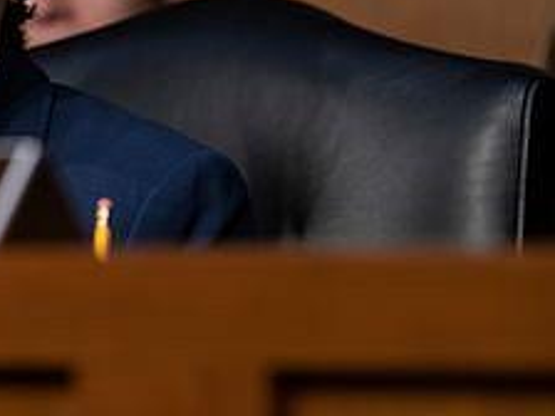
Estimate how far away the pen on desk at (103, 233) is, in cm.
447.4
